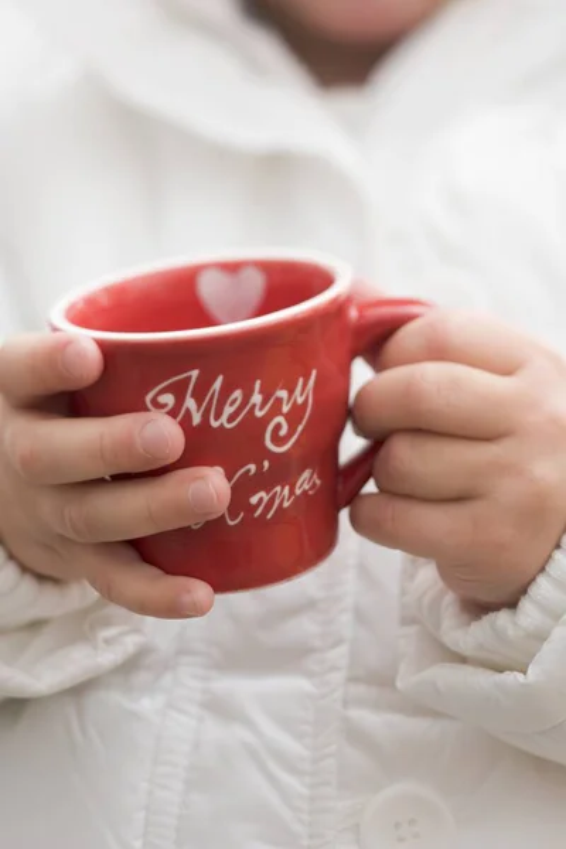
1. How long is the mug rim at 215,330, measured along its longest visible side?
roughly 2.7 inches
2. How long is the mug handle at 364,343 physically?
roughly 1.9 inches
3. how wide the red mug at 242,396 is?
roughly 2.8 inches
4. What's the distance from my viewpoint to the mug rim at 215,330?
roughly 13.4 inches
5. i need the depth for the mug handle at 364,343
roughly 15.0 inches
